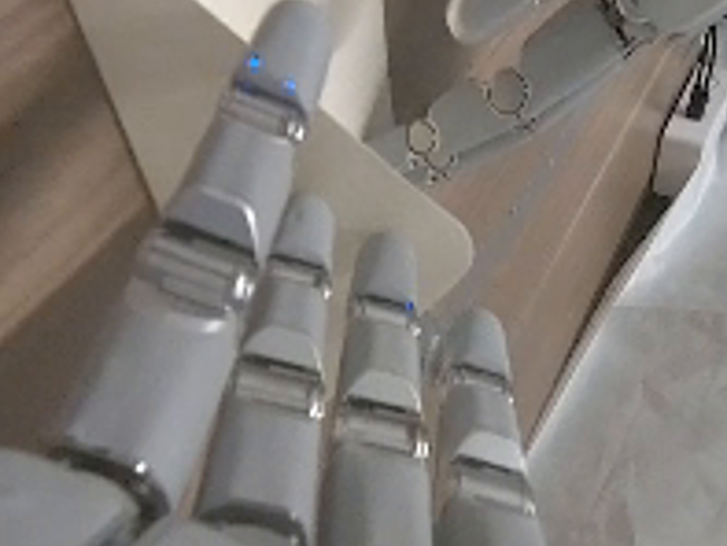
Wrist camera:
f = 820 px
> How far is the surface at (536,308) away from the surface at (186,9)? Answer in a sentence.
They're about 424 millimeters apart.
> How far is the surface at (614,389) away from the surface at (725,356)? Answer in a sentence.
They're about 91 millimeters apart.
> How far is the surface at (38,344) away from the surface at (603,492)? Answer in a sentence.
They're about 504 millimeters apart.
> Please compare the surface at (725,356) and the surface at (500,97) and say which is nearer to the camera. Answer in a sentence.
The nearer one is the surface at (500,97).
> What distance is the surface at (614,389) from the camera at? Answer in a sentence.
The surface at (614,389) sits about 651 millimeters away.
> does the surface at (536,308) sit further than 1000 millimeters away from the lens
(yes/no)
no
> In terms of distance to the camera, which is greater: the surface at (186,9) or the surface at (603,492)? Tell me briefly.
The surface at (603,492).
